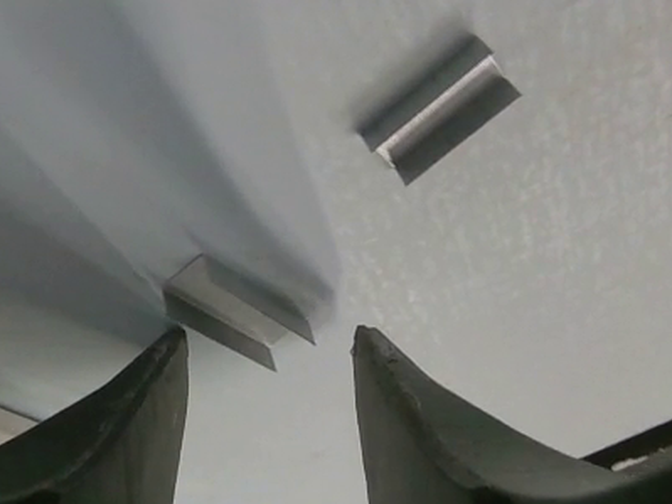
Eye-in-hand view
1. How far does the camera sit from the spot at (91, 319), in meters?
0.131 meters
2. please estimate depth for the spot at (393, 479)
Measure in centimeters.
10.0 centimeters
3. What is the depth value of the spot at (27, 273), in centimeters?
11.7 centimeters
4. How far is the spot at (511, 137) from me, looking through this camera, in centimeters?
13.3 centimeters
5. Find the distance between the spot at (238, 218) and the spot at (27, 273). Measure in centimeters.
4.1 centimeters
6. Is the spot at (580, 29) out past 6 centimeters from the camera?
yes
